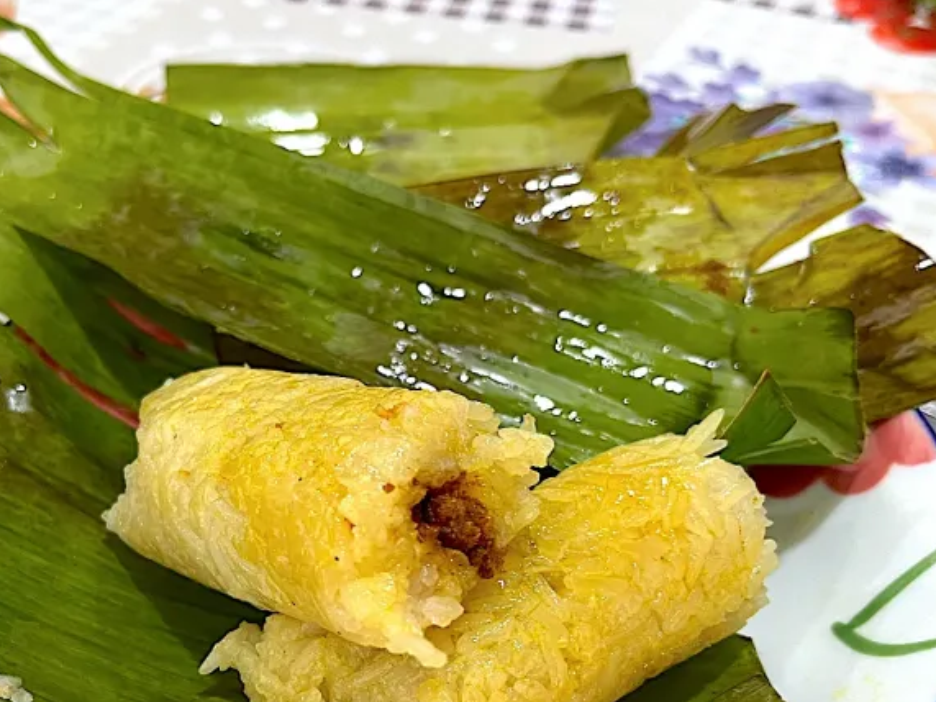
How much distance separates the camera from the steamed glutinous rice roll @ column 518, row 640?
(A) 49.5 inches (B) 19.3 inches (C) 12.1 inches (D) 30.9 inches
C
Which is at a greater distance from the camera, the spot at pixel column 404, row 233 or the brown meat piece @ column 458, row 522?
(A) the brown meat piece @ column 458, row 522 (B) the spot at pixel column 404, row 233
B
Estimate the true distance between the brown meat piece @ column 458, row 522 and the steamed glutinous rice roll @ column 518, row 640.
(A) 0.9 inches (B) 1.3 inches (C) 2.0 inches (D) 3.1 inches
A
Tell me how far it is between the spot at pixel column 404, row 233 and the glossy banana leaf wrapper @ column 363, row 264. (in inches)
0.5 inches.
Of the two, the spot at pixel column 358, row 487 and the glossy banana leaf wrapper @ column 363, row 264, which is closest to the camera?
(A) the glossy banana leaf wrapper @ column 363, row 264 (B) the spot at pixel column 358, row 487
B
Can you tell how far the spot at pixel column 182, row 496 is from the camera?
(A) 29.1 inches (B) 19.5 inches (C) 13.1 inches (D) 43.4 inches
C
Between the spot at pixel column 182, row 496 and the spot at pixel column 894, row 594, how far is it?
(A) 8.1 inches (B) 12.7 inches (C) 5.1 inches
C
